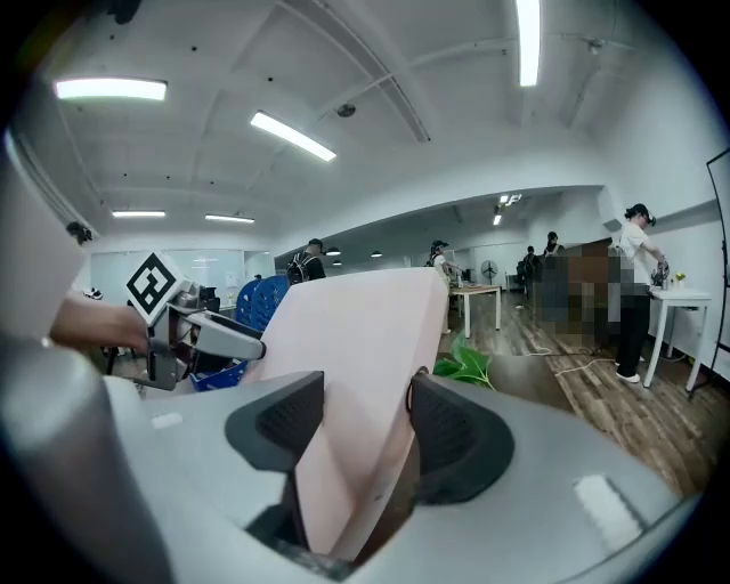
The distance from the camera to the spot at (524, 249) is 4.19 m.
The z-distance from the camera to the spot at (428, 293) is 0.11 m.
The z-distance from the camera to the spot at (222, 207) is 3.83 m.
